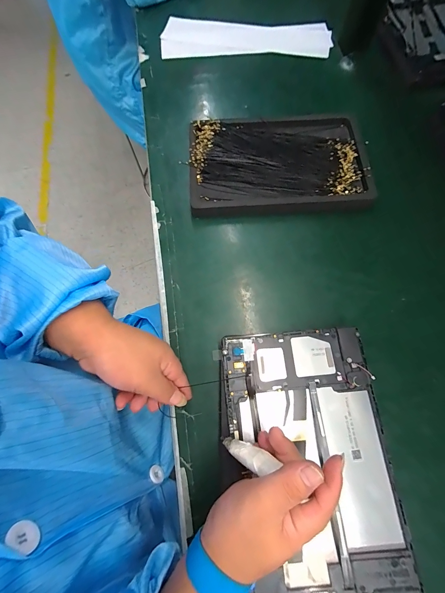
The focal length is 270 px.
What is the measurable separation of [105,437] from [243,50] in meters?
0.61

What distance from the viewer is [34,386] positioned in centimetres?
19.2

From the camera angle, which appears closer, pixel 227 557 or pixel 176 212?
pixel 227 557

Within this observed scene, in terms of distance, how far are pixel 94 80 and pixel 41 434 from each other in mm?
915

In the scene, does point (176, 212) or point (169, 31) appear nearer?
point (176, 212)

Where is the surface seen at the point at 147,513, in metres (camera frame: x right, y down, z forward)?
(-0.079, 0.229, 0.281)

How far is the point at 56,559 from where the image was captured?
0.586 feet

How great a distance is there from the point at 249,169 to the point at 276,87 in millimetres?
182

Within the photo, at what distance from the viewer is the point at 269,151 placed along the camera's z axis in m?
0.38

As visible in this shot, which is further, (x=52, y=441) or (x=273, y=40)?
(x=273, y=40)

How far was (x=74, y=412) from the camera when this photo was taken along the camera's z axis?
0.708 feet

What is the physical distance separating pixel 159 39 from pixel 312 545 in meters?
0.74

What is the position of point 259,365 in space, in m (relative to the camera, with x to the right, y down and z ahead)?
(0.039, 0.074, 0.286)

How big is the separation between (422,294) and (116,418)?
0.38 meters

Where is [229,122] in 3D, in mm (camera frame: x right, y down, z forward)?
(11, -258, 397)

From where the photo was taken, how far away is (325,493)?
0.19m

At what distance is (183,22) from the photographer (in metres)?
0.50

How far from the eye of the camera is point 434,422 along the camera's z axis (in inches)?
11.27

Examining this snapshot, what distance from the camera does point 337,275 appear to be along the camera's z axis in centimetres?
34.3

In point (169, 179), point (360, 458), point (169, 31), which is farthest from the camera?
point (169, 31)

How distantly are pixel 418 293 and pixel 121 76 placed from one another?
0.89 meters

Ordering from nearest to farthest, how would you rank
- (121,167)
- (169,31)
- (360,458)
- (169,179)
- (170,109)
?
(360,458), (169,179), (170,109), (169,31), (121,167)

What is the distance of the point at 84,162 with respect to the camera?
1434mm
